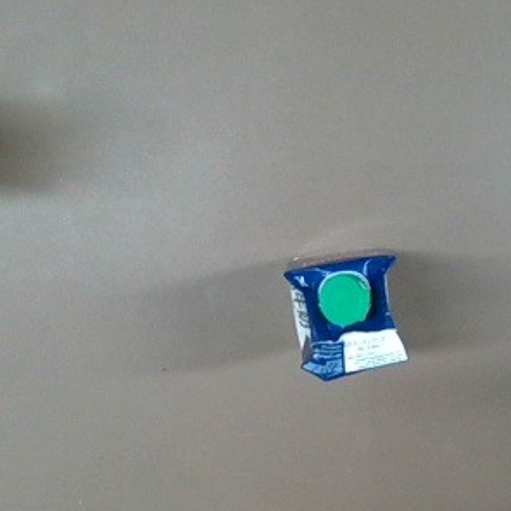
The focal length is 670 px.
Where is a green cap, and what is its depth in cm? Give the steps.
Location: (344, 290)
Edges: (344, 271), (344, 325)
Span in the image = 325 - 271 = 54 px
Actual span ≈ 3.2 cm
Depth = focal length · actual span / span in the image = 670 · 3.2 / 54 = 39.7 cm
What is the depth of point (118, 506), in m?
0.643
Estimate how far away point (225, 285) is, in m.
0.609
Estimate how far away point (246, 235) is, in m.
0.601
